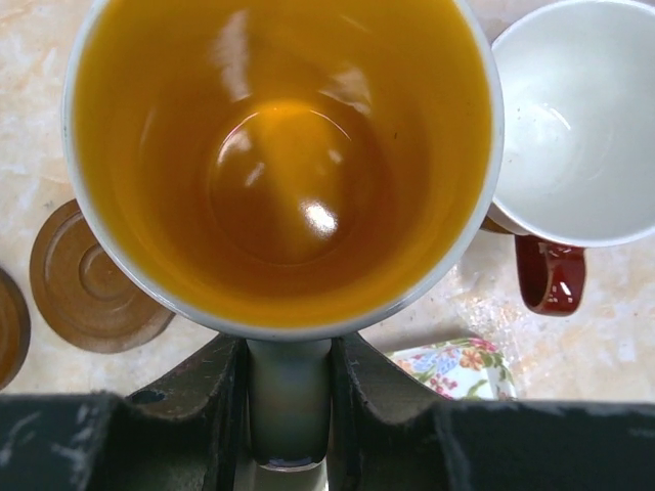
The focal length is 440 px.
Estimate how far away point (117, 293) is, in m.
0.301
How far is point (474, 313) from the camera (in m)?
0.285
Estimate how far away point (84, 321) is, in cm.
30.1
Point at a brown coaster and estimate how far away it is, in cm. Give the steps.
Position in the image: (98, 311)
Opposite edges: (38, 235), (134, 347)
Size in the image = sqrt((134 - 38)^2 + (347 - 235)^2) = 148 px
True size: about 10.2 cm
Distance from the camera = focal length * true size / size in the image = 440 * 10.2 / 148 = 30.3 cm
